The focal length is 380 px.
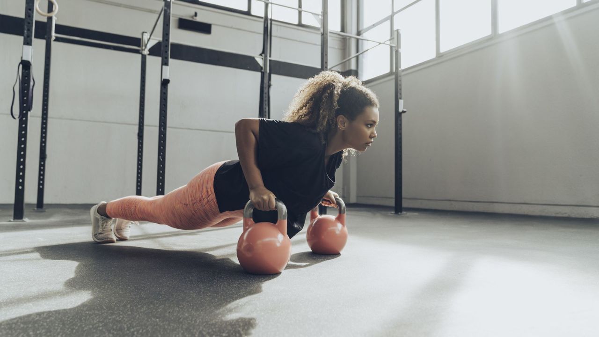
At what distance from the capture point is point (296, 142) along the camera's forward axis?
4.38 ft

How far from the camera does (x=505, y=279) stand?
1.26m

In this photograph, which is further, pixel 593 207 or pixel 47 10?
pixel 47 10

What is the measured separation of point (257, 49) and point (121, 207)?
4.65 metres

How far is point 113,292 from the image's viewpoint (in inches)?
40.6

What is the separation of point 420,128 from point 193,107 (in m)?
3.24

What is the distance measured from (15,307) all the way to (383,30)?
19.6 feet

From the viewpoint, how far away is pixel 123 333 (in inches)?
29.2

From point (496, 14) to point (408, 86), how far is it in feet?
4.68

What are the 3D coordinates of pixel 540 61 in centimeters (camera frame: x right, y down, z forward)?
(242, -107, 380)

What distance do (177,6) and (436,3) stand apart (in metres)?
3.57

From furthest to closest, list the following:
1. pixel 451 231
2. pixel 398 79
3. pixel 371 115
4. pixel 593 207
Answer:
1. pixel 398 79
2. pixel 593 207
3. pixel 451 231
4. pixel 371 115

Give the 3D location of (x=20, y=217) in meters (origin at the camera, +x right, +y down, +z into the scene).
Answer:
(-2.09, 0.37, 2.85)

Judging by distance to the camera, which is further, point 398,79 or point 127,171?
point 127,171

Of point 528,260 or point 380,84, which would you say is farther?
point 380,84

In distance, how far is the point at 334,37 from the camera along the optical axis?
6.63 meters

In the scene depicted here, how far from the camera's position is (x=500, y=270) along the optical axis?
1.41 meters

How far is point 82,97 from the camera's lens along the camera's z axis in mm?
5000

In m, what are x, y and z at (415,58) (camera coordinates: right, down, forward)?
(1.63, -1.55, 5.33)

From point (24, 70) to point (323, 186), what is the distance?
2.50m

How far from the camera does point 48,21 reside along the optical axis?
3.86 meters

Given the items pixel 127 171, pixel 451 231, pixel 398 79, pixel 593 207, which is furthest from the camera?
pixel 127 171

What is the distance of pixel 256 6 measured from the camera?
5.93m
